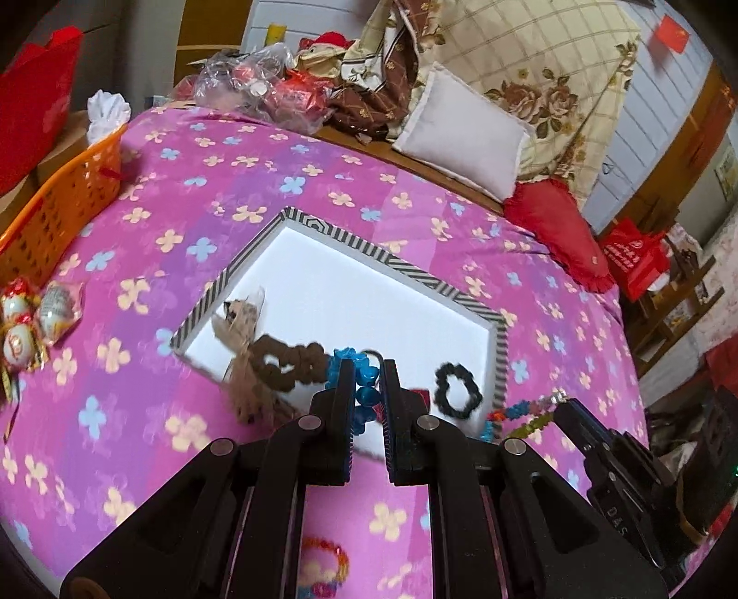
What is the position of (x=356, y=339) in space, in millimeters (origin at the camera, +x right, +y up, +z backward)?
(-9, -41, -306)

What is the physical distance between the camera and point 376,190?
0.50 meters

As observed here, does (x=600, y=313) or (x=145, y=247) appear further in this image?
(x=600, y=313)

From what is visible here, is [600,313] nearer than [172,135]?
No

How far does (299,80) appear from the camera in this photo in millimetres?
608

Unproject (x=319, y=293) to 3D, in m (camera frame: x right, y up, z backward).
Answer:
(-0.052, 0.010, -0.325)

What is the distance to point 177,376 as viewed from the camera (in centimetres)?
22.0

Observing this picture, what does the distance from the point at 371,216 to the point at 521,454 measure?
427 mm

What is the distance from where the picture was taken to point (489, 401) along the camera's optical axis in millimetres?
299

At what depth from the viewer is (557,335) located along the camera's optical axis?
0.45 meters

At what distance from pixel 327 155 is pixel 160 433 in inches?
21.62

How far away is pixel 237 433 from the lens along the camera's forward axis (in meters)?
0.21

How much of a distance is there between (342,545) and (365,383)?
191mm

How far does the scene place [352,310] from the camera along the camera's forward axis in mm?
327

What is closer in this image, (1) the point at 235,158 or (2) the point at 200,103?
(1) the point at 235,158

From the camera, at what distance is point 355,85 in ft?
2.06

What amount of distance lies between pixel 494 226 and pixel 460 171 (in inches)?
11.07
